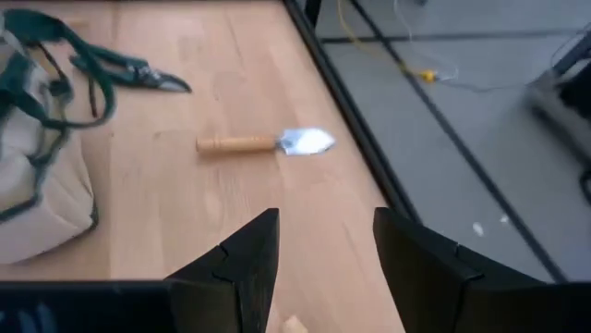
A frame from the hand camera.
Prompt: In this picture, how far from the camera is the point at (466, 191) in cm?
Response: 157.4 cm

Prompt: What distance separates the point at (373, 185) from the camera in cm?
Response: 37.9 cm

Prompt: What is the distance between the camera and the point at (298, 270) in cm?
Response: 30.5 cm

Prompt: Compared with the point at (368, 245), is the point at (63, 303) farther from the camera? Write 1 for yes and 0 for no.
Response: 0

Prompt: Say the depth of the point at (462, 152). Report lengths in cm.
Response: 172.4 cm

